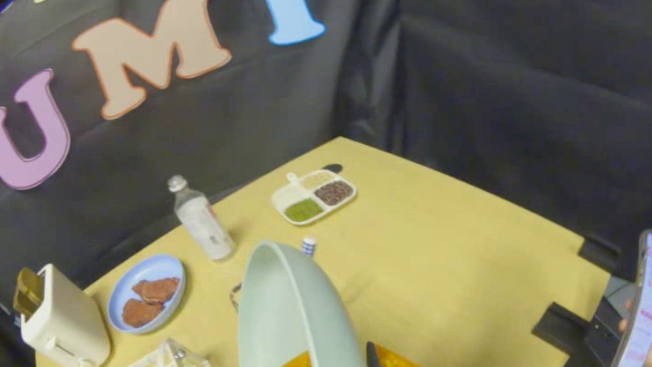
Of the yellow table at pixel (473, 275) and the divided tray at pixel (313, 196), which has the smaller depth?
Closer: the yellow table
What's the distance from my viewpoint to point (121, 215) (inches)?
Looks like 28.5 inches.
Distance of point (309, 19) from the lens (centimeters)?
Estimated at 81.8 centimeters.
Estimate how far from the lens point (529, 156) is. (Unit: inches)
I'd say 30.1 inches.
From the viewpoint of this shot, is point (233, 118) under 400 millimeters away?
No.
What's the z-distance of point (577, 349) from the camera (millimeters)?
Depth: 206 millimeters.
